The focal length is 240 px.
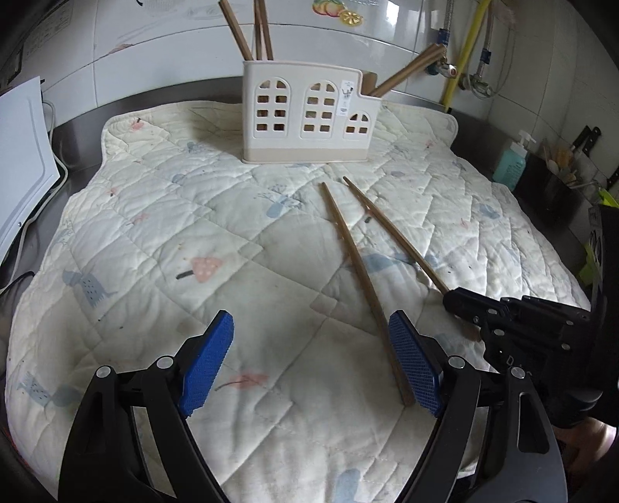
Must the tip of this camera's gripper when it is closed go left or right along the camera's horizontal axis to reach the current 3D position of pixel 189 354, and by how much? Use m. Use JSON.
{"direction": "left", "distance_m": 0.047}

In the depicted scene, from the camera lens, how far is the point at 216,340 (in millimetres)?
95

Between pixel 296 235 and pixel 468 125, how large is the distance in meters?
0.606

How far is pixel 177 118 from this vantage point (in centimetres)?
32.4

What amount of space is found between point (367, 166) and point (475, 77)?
43.0 centimetres

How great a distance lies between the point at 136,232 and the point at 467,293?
0.303m

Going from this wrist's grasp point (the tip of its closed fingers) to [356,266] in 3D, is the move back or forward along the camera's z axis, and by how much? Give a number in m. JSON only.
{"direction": "forward", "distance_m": 0.059}

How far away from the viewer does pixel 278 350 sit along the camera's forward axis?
139 mm

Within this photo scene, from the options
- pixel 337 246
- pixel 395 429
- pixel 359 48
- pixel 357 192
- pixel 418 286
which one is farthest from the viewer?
pixel 359 48

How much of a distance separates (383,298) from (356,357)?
0.052 meters

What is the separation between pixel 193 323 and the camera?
141mm

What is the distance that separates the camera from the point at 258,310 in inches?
6.14

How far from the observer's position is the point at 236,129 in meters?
0.371

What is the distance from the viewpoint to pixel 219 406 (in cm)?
10.6

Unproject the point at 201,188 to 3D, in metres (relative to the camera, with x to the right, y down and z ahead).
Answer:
(-0.127, -0.071, 0.249)

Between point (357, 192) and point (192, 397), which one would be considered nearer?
point (192, 397)

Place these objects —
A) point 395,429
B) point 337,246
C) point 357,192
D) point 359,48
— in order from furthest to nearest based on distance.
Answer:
point 359,48, point 357,192, point 337,246, point 395,429

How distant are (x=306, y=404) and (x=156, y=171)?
0.335 metres

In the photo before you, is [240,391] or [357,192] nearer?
[240,391]

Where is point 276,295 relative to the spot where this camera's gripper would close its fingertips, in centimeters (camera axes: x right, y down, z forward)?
(-2.5, -0.2, 3.6)

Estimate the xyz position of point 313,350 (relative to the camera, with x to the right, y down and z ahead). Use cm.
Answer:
(0.1, 6.3, 14.1)

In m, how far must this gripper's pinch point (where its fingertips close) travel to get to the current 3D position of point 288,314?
0.032

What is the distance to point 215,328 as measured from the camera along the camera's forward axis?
98mm

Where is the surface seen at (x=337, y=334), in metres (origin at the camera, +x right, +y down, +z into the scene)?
(0.017, 0.056, 0.152)

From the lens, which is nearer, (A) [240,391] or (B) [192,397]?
(B) [192,397]

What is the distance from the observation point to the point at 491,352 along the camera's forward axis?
0.305 feet

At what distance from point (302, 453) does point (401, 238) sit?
19.6 cm
